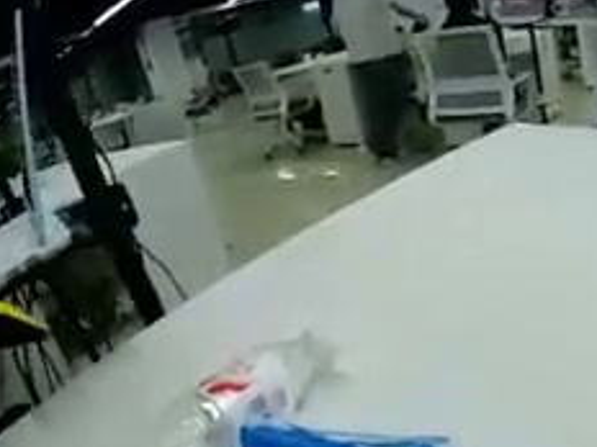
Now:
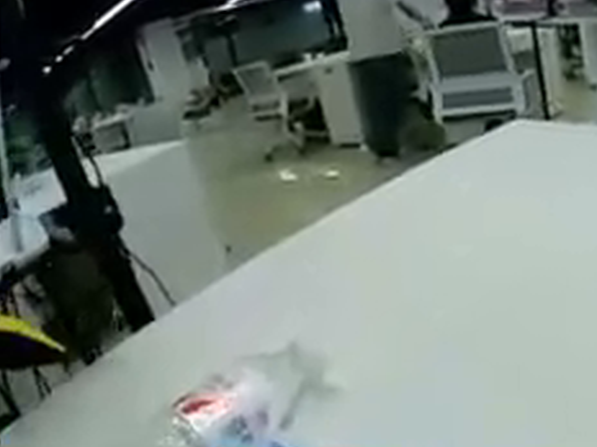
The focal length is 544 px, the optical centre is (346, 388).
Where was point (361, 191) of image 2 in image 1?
[364, 191]
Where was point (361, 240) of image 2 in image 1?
[365, 238]
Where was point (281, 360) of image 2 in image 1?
[295, 348]
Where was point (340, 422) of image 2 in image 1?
[350, 404]
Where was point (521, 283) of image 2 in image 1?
[516, 279]
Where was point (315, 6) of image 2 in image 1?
[313, 6]
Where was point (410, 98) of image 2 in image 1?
[409, 99]
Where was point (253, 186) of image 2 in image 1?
[253, 184]
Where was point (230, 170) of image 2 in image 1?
[231, 169]
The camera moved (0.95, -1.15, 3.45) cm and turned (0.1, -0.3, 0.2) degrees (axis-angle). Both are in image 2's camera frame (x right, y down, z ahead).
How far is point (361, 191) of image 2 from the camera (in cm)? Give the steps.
Match in image 1: (364, 191)
Lens distortion: too large to triangulate
Estimated depth ≈ 309.5 cm
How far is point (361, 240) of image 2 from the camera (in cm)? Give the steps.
Match in image 1: (365, 238)
Lens distortion: small
Corrected for the turn = (365, 238) rotated by (-0.1, 0.3, -0.2) degrees = (367, 239)
Parallax in x = 367 - 361 = 6 px, too small to triangulate
Estimated depth ≈ 62.0 cm
